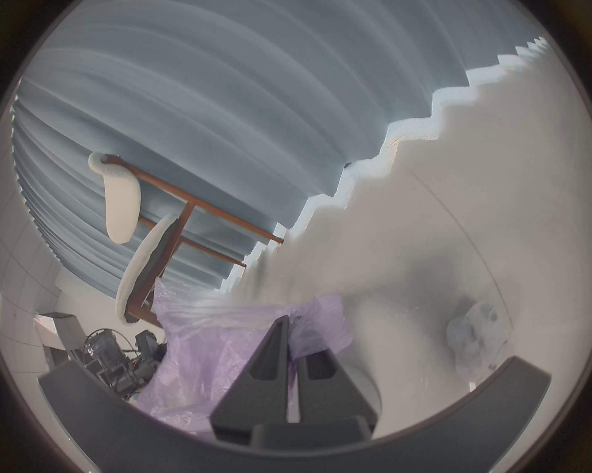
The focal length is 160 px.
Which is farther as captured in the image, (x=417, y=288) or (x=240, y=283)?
(x=240, y=283)

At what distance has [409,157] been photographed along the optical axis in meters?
0.345

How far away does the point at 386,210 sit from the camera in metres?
0.352

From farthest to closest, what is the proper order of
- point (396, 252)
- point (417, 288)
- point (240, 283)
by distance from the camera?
point (240, 283) → point (396, 252) → point (417, 288)

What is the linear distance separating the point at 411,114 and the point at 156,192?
38.23 inches

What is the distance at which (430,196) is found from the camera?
27.1 cm

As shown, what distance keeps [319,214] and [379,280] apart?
1.069 feet

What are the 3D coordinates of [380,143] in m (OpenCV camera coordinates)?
(0.236, -0.265, 0.378)

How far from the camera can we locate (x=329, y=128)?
380 mm

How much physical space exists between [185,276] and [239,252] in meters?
0.449

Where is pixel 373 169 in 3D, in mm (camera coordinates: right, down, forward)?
(233, -206, 438)

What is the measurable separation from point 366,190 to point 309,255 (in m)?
0.259

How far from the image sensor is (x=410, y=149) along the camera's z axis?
0.349m

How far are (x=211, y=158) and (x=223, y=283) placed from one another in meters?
0.832

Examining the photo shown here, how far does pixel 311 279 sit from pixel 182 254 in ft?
2.501

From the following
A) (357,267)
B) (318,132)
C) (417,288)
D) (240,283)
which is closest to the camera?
(417,288)

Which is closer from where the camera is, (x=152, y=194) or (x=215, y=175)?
(x=215, y=175)

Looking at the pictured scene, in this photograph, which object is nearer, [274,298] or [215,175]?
[215,175]

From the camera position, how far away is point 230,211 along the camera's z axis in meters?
0.597

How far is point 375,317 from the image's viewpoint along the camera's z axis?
0.266 meters

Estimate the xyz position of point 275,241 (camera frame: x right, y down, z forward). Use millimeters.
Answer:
(-98, 20, 735)

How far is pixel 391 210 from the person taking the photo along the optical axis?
1.110 feet

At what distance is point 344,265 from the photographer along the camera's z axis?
0.382 m
